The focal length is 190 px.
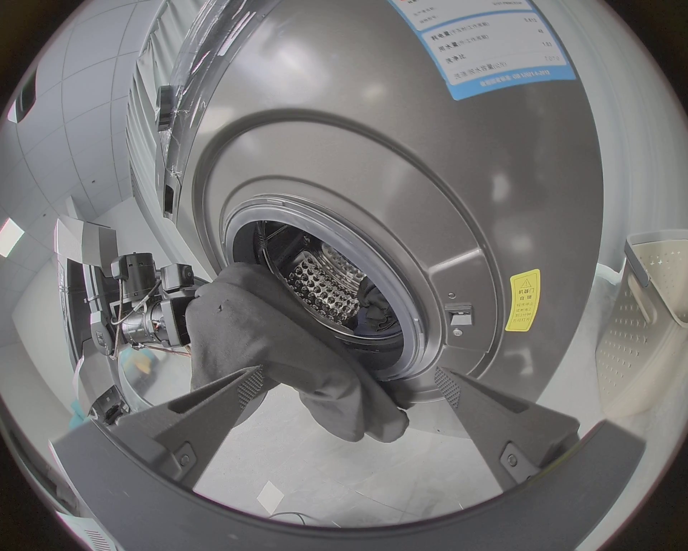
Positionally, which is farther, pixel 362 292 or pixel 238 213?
pixel 362 292

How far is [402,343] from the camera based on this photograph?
0.947 ft

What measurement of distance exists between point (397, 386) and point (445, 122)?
1.072 feet

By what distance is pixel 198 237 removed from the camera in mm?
290

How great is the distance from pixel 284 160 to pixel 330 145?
0.045 meters

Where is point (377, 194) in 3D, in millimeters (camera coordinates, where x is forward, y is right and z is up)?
(110, 21, 51)

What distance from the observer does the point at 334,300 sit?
0.527 m

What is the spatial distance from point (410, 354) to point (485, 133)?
0.204 m

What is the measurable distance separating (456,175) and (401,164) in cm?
2.9

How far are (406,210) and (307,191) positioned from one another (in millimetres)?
76

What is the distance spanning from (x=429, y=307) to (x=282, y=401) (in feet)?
2.770

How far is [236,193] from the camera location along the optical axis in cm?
17.6

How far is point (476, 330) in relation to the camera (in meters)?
0.131

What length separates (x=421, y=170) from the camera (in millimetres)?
86

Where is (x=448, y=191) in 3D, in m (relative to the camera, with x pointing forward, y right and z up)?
(0.085, 0.055, 0.044)

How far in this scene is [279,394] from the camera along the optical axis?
2.469ft

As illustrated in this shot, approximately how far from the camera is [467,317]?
131mm

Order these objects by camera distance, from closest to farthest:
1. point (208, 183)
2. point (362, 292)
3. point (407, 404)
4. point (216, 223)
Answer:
point (208, 183), point (216, 223), point (407, 404), point (362, 292)

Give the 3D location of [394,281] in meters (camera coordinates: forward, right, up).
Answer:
(0.143, 0.039, -0.005)

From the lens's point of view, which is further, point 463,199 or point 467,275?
point 467,275

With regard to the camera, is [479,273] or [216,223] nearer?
[479,273]

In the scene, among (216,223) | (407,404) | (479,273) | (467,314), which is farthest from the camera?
(407,404)

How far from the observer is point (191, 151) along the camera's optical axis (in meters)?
0.151
